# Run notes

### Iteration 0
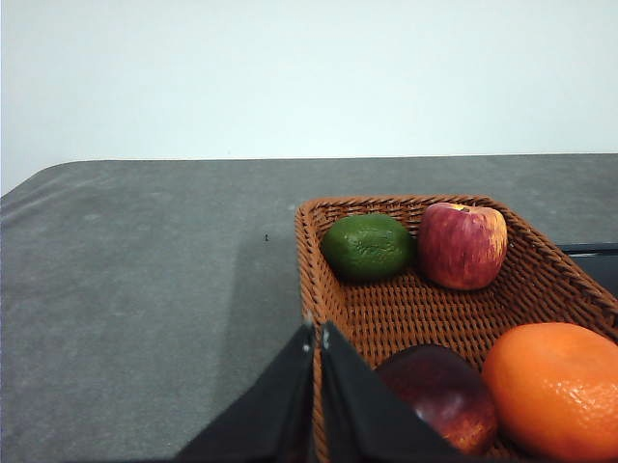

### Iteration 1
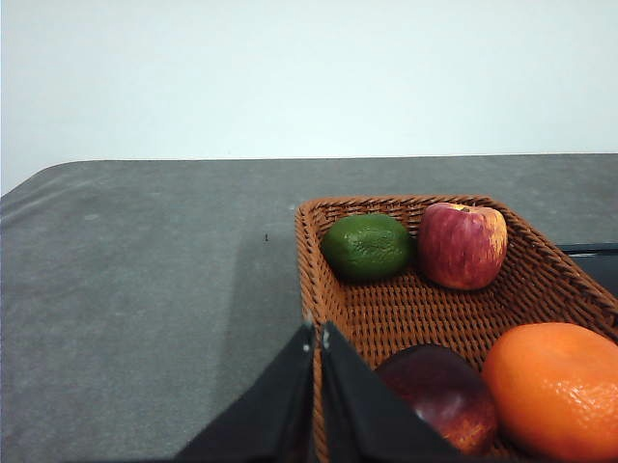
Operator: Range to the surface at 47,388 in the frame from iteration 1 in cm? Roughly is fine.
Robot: 29 cm
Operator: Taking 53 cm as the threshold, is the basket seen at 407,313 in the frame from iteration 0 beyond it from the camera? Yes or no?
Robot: no
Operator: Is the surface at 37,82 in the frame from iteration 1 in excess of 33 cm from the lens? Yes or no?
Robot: yes
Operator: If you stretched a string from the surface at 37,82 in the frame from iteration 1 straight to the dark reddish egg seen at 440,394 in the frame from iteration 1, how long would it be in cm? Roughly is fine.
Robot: 73 cm
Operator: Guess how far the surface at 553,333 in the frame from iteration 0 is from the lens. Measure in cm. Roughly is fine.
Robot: 24 cm
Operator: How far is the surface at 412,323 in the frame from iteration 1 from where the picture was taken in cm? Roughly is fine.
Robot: 33 cm
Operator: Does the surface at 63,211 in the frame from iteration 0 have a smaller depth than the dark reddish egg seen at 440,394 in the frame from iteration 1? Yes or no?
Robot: no
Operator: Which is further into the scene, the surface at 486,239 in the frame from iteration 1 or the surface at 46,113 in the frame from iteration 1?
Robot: the surface at 46,113 in the frame from iteration 1
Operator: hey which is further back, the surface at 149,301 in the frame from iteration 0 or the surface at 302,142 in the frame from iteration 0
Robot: the surface at 302,142 in the frame from iteration 0
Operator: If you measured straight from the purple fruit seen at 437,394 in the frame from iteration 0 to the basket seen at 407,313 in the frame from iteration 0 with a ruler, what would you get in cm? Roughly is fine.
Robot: 14 cm
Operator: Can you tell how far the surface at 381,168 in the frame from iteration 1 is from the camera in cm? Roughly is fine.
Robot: 70 cm
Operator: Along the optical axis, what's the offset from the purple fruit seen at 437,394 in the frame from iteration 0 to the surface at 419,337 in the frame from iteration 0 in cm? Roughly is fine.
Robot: 12 cm
